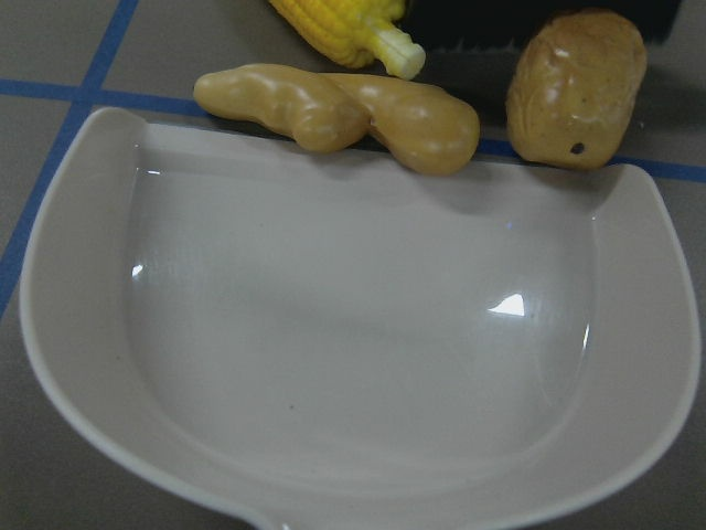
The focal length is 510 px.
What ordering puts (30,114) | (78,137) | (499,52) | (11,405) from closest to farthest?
(11,405) < (78,137) < (30,114) < (499,52)

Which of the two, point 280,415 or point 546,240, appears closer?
point 280,415

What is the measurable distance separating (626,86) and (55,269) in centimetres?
23.3

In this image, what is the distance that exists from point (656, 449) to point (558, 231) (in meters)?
0.11

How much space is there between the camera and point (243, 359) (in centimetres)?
19.8

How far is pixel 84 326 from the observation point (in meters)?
0.18

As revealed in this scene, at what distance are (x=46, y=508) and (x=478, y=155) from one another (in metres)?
0.23

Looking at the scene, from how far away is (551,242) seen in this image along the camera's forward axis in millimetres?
233

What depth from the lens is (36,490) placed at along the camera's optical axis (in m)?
0.17

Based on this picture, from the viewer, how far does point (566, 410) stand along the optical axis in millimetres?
197

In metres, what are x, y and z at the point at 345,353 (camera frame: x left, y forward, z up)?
(0.003, 0.202, -0.034)

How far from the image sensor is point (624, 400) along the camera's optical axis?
0.585 feet

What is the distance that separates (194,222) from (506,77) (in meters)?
0.18

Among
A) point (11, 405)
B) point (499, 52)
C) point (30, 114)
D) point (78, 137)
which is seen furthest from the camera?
point (499, 52)

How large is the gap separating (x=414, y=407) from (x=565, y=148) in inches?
4.95

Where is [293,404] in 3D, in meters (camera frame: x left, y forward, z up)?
(0.022, 0.192, -0.051)

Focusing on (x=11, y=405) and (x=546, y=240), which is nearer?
(x=11, y=405)

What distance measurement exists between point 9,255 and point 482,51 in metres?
0.26

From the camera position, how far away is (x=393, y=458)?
186mm

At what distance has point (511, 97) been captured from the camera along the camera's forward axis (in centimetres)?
23.3

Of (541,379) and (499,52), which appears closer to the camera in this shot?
(541,379)

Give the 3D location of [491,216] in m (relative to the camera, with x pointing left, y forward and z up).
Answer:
(-0.063, 0.236, 0.024)

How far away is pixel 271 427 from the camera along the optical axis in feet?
0.61
